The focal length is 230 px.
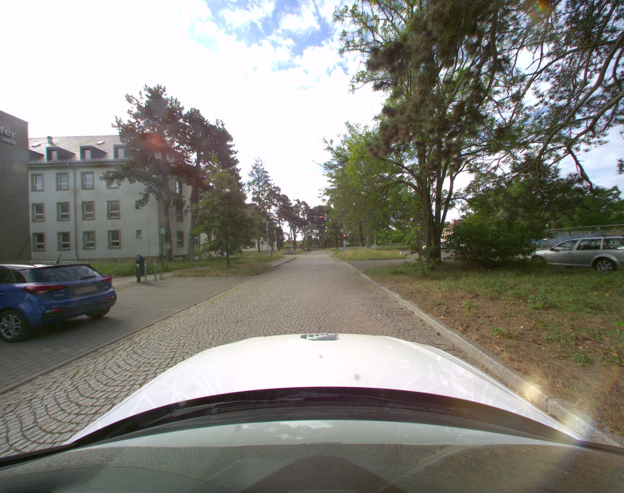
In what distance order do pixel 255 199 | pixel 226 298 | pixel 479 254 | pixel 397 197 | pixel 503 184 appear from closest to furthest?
1. pixel 226 298
2. pixel 503 184
3. pixel 479 254
4. pixel 397 197
5. pixel 255 199

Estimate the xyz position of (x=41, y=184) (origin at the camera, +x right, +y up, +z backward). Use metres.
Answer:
(-33.70, 7.31, -28.56)

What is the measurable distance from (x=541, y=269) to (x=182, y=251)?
35.4 meters

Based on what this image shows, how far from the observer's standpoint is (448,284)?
628 cm

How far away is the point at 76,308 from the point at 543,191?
46.7ft

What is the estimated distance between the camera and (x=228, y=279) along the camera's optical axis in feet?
42.7

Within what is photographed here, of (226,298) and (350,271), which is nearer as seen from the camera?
(226,298)

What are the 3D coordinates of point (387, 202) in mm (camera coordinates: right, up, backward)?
(3915, 2311, -12873)

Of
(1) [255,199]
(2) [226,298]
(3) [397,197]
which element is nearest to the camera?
(2) [226,298]

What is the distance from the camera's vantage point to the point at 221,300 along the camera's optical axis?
7479 millimetres

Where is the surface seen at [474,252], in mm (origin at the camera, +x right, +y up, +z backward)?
(6926, -315, -10256)

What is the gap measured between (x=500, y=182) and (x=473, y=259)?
3400mm

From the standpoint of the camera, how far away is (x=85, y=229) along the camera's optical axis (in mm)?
27327

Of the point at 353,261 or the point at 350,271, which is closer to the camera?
the point at 350,271

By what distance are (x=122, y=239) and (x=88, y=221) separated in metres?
4.49

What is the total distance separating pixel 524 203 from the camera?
8772 millimetres

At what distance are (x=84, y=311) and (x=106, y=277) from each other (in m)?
0.92

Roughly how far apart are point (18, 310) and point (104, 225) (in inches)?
1180

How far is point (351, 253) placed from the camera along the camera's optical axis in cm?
2757

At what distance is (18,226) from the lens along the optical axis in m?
14.7

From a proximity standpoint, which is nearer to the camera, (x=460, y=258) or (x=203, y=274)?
(x=460, y=258)

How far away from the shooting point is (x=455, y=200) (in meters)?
13.4

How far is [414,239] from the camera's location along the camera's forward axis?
9.44 metres
